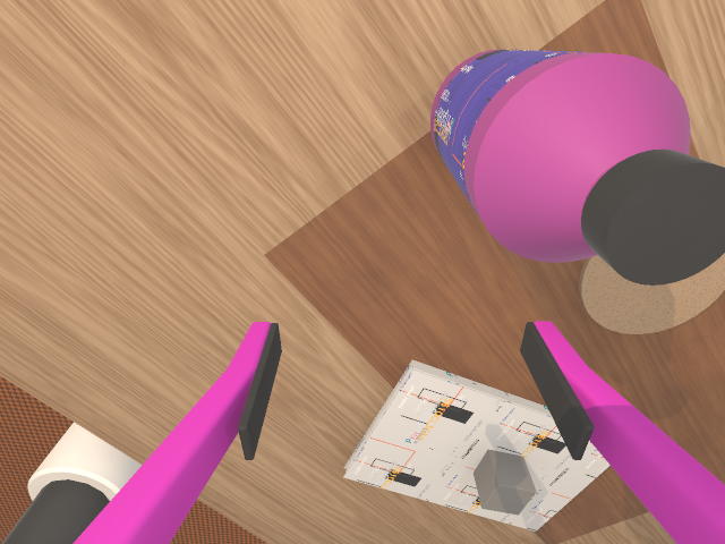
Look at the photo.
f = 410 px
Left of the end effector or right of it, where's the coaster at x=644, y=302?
Right.

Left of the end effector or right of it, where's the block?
Right.

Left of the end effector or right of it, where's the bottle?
Right.

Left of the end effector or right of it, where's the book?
Right.

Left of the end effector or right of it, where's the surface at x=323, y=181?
Left.

